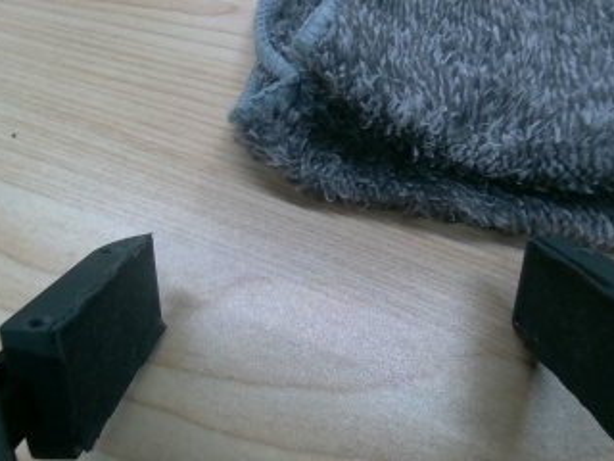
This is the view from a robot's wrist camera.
larger camera distance the point at x=425, y=66 or the point at x=261, y=417: the point at x=425, y=66
larger camera distance the towel at x=511, y=106 or the point at x=551, y=333: the towel at x=511, y=106
larger camera distance the point at x=392, y=64 or the point at x=94, y=308: the point at x=392, y=64
the point at x=432, y=235 depth (from camera): 11 centimeters
the point at x=332, y=285 camera range: 10 centimeters
the point at x=432, y=235 to the towel at x=511, y=106 straight line: 4 centimeters
